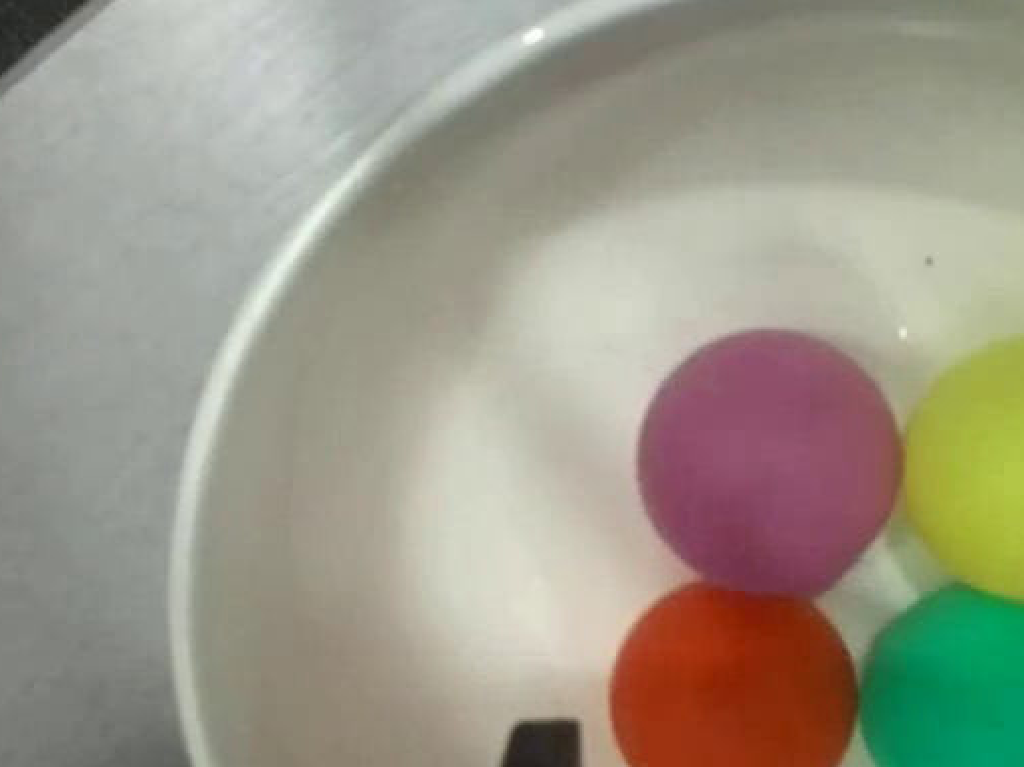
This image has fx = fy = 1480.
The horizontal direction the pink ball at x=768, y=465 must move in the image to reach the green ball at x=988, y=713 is right.
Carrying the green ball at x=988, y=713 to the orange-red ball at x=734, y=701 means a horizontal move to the left in the frame.
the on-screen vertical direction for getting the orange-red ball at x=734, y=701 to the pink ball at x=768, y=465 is up
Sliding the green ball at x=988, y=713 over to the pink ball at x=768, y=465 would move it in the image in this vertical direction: up.
